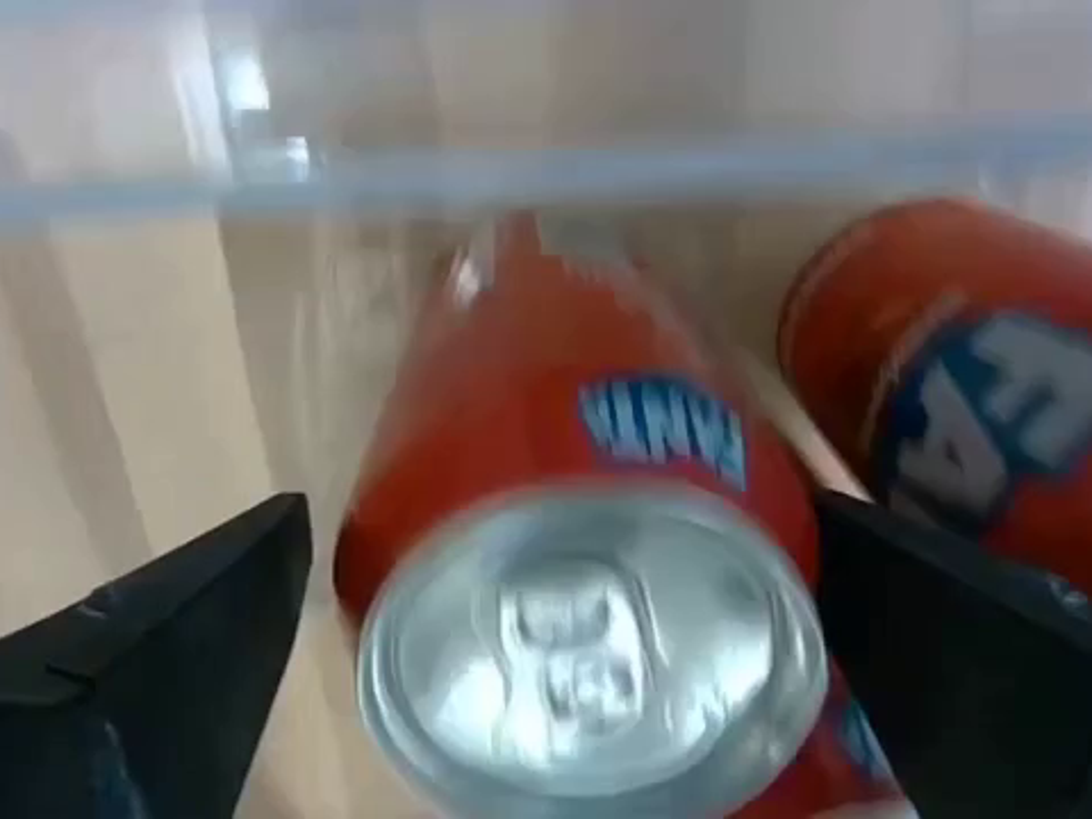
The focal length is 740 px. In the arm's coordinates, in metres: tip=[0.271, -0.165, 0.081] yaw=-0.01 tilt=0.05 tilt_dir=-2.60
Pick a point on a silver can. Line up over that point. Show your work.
Silver can: at (592, 667)
Going straight down, the gripper lands at: (571, 534)
Offset right in the image ≈ 0.002 m
Offset up in the image ≈ -0.003 m
Image right, in the arm's axes = (cos(yaw), sin(yaw)) = (cos(-0.01), sin(-0.01)) = (1.000, -0.010)
Image up, in the arm's axes = (-sin(yaw), cos(yaw)) = (0.010, 1.000)
Move = offset right · image right + offset up · image up = 0.002 · (1.000, -0.010) + (-0.003) · (0.010, 1.000) = (0.002, -0.003) m
Target = tip + move = (0.271, -0.165) + (0.002, -0.003) = (0.273, -0.168) m
Length of the move = √(0.002² + (-0.003)²) = 0.004 m
Lined up to begin with (within 0.02 m)? 0.004 < 0.02, so yes
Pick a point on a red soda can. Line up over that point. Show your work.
Red soda can: at (1008, 360)
Going straight down, the gripper lands at: (571, 534)
Offset right in the image ≈ 0.069 m
Offset up in the image ≈ 0.022 m
Image right, in the arm's axes = (cos(yaw), sin(yaw)) = (cos(-0.01), sin(-0.01)) = (1.000, -0.010)
Image up, in the arm's axes = (-sin(yaw), cos(yaw)) = (0.010, 1.000)
Move = offset right · image right + offset up · image up = 0.069 · (1.000, -0.010) + 0.022 · (0.010, 1.000) = (0.069, 0.021) m
Target = tip + move = (0.271, -0.165) + (0.069, 0.021) = (0.340, -0.144) m
Length of the move = √(0.069² + 0.021²) = 0.072 m
Lined up to begin with (within 0.02 m)? 0.072 ≥ 0.02, so no
